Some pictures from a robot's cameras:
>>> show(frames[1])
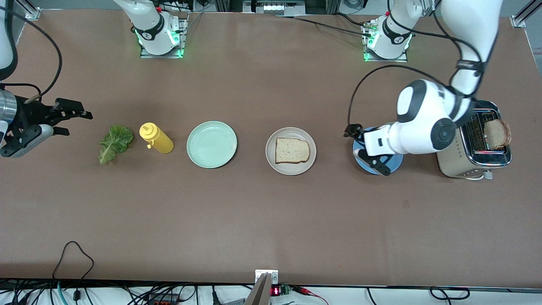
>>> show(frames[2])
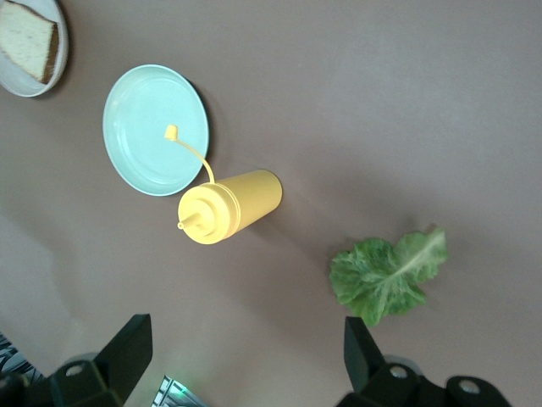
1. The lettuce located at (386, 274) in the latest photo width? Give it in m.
0.106 m
